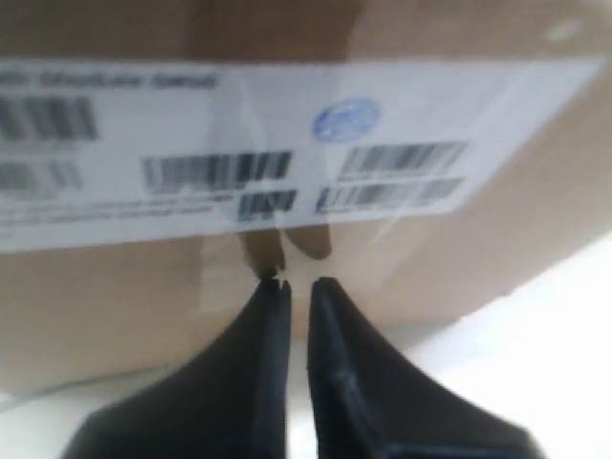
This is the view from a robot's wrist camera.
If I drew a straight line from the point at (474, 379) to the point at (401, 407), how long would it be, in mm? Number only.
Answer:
168
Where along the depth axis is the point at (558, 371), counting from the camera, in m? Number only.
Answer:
0.217
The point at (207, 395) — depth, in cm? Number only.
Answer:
6.3
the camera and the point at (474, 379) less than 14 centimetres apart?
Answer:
No
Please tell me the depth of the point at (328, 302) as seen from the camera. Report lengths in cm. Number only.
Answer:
10.0
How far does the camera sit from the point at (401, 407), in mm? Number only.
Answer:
61
